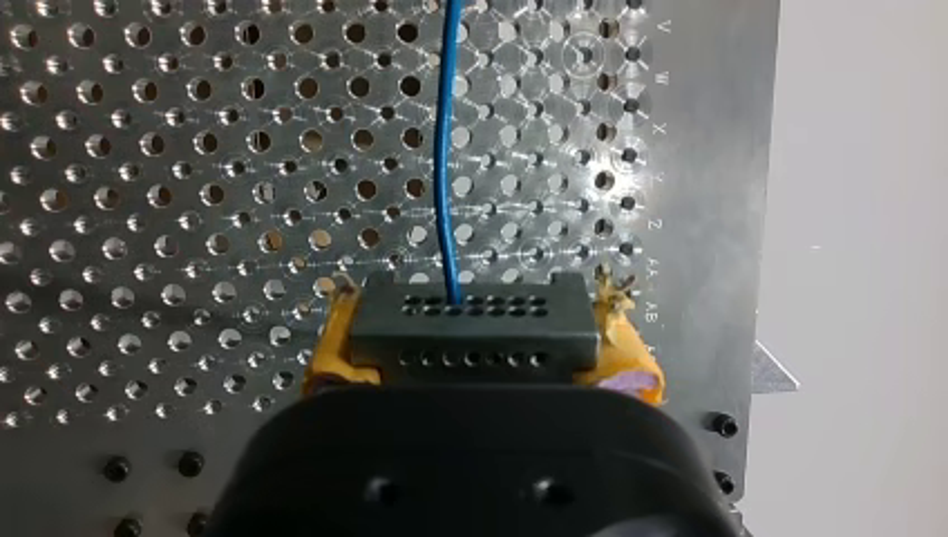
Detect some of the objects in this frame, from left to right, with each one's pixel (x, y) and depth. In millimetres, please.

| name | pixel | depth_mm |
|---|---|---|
| black screw | [117, 468] | 289 |
| black screw | [191, 464] | 292 |
| black screw | [725, 426] | 320 |
| metal triangular bracket | [768, 374] | 339 |

